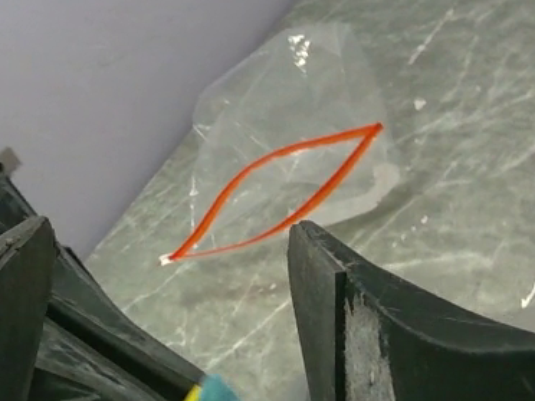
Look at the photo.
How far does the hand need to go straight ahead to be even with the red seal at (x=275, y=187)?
Roughly 256 millimetres
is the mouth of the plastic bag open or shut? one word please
open
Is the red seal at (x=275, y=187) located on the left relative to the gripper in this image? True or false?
False
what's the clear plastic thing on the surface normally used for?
storing small items or food
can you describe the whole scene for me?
a clear plastic bag with a red-orange rim lies on a grey-green marbled surface with pale streaks. a plain greyish area fills the upper left. dark, worn gripper fingers reach in from the bottom of the view, with a bit of yellow and teal showing at the bottom edge.
